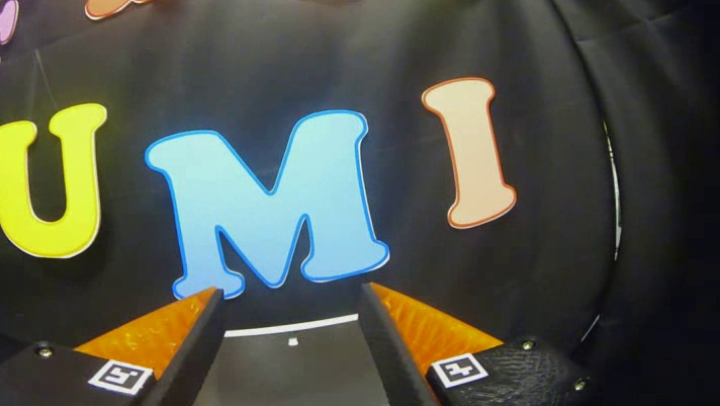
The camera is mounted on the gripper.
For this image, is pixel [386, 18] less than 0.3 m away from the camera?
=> No
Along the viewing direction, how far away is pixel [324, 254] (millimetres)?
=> ~489 mm
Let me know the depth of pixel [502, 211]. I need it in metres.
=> ~0.58 m
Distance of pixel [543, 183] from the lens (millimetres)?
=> ~602 mm
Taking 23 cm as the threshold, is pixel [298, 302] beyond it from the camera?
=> Yes
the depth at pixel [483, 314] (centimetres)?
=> ~59 cm
